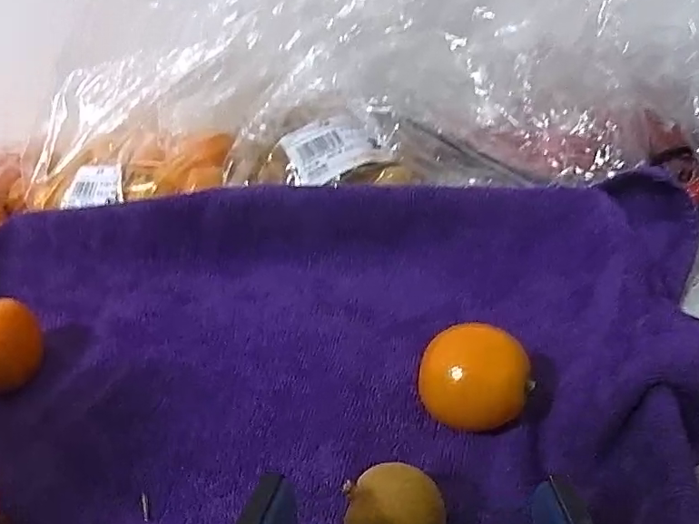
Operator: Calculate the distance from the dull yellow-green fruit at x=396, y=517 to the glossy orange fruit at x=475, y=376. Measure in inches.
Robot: 1.9in
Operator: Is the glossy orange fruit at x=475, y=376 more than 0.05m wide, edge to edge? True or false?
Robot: False
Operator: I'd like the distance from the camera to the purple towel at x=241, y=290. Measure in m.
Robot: 0.240m
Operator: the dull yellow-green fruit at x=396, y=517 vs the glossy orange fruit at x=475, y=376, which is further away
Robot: The glossy orange fruit
